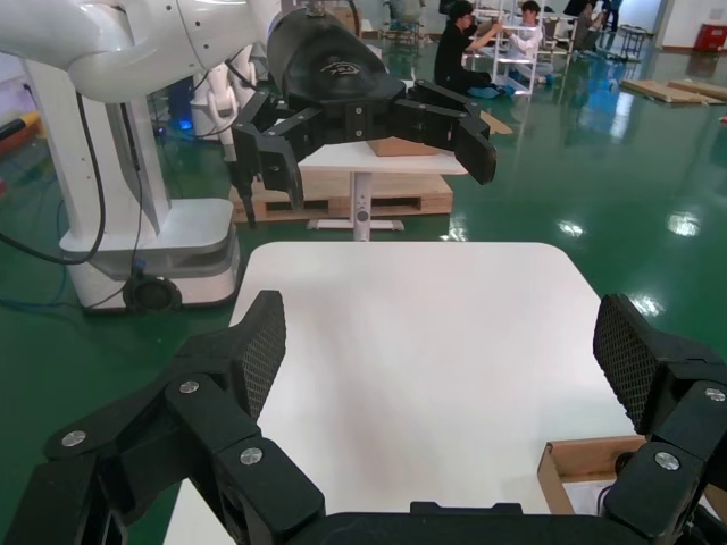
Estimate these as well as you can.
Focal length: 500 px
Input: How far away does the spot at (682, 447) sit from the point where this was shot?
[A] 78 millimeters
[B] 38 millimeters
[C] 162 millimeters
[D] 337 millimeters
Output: [A] 78 millimeters
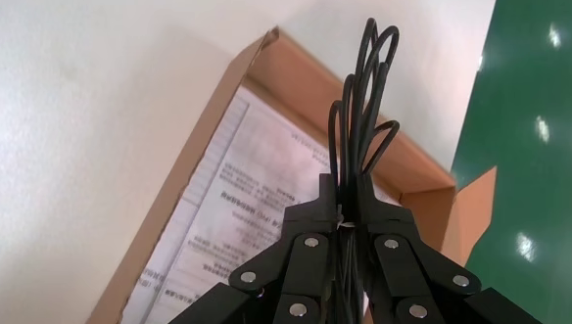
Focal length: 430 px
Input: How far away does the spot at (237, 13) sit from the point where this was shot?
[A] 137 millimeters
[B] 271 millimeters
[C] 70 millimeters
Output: [B] 271 millimeters
